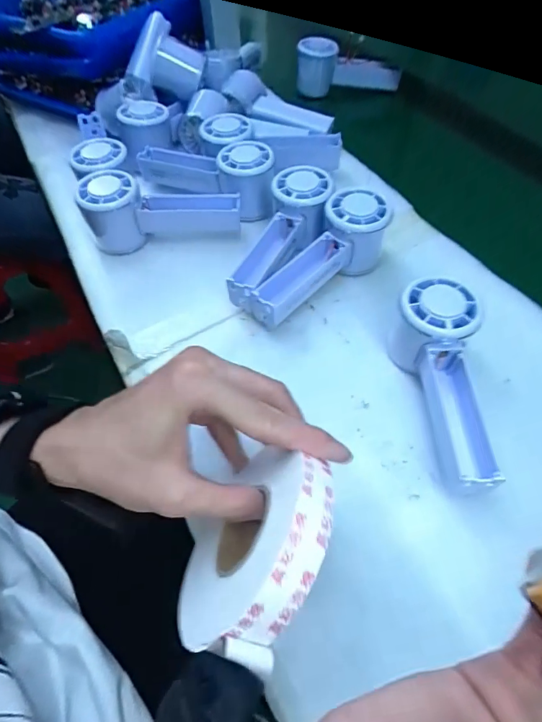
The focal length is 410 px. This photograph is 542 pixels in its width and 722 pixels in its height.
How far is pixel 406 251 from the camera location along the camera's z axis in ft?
1.361

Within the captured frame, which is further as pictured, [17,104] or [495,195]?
[495,195]

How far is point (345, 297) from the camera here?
381 millimetres

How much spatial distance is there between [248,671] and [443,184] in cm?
98.8

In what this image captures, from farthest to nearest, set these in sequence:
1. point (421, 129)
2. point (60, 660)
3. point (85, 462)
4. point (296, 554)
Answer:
point (421, 129), point (60, 660), point (85, 462), point (296, 554)

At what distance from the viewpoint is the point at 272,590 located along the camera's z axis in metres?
0.157

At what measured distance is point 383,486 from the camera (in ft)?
0.919

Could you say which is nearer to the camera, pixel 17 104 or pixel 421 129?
pixel 17 104

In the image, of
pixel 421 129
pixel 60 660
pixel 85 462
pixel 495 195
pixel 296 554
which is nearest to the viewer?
pixel 296 554

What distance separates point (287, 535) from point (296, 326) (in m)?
0.219

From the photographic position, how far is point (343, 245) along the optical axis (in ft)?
1.184

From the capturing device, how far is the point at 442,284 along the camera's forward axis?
0.991 feet

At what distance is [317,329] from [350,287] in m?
0.066

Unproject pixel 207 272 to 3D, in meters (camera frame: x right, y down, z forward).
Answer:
(-0.059, -0.084, 0.389)

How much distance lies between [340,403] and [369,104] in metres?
0.604

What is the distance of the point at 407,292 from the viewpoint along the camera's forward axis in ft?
1.004

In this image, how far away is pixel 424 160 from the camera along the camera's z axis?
863 mm

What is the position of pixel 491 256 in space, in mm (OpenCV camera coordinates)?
(547, -261, 1028)

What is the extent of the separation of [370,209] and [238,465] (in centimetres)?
24.2

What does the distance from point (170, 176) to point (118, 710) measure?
0.494 m

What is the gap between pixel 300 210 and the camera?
1.222 feet

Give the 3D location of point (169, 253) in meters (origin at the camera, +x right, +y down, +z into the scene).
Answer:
(-0.103, -0.109, 0.421)

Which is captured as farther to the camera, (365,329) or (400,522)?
(365,329)
